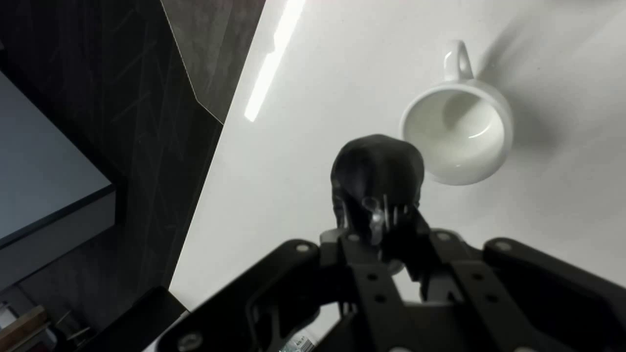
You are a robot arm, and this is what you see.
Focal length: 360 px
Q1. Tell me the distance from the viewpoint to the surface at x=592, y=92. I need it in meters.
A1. 0.199 metres.

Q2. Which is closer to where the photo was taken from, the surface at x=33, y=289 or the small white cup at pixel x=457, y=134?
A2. The small white cup at pixel x=457, y=134.

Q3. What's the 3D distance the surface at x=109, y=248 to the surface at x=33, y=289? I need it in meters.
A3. 2.643 metres.

